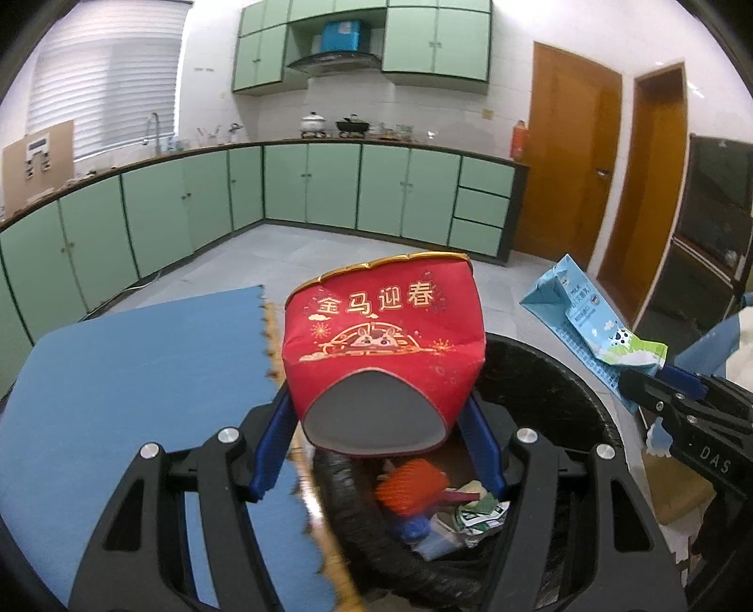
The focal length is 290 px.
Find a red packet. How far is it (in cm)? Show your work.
Location: (351, 326)
Edges: (285, 373), (485, 342)
Size in pixels = √((485 − 285)² + (373 − 342)²) = 202 px
True size ≈ 7.8 cm
Depth = focal length × true size ÷ size in pixels = 290 × 7.8 ÷ 202 = 11.2 cm
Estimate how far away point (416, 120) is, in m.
2.11
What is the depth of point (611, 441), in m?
0.23
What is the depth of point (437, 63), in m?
1.48
